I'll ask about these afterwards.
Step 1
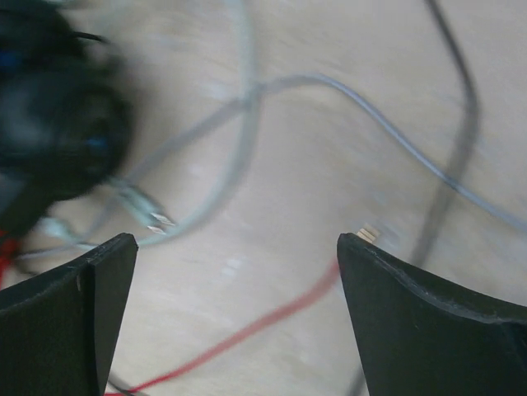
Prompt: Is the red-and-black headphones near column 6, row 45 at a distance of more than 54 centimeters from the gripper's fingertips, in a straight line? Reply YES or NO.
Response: NO

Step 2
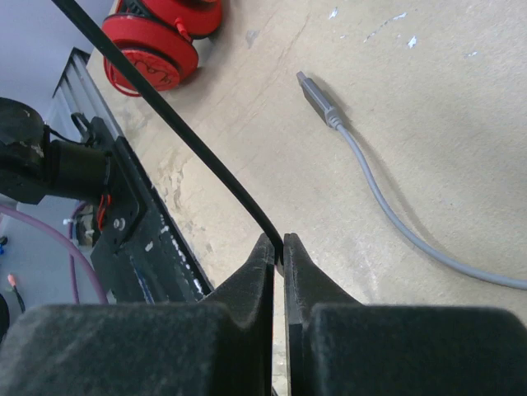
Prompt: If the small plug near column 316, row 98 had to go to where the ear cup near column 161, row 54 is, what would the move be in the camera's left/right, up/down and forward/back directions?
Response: Left by 12.9 centimeters, up by 6.0 centimeters and forward by 7.1 centimeters

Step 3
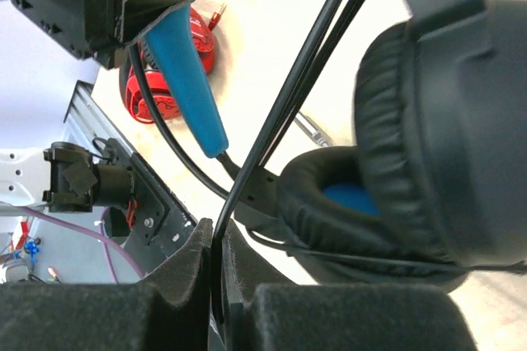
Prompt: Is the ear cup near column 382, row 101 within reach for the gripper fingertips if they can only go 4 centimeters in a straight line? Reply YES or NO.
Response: NO

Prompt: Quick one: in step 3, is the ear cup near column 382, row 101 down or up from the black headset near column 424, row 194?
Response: Up

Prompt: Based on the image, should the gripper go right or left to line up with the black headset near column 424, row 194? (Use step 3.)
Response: Right

